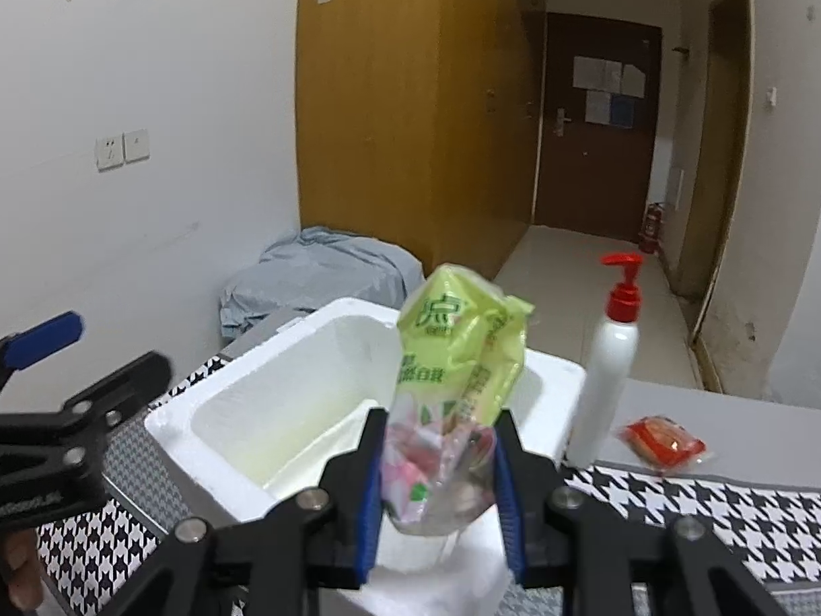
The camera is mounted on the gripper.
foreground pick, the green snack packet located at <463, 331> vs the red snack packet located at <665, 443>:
the green snack packet
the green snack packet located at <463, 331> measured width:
2.8 cm
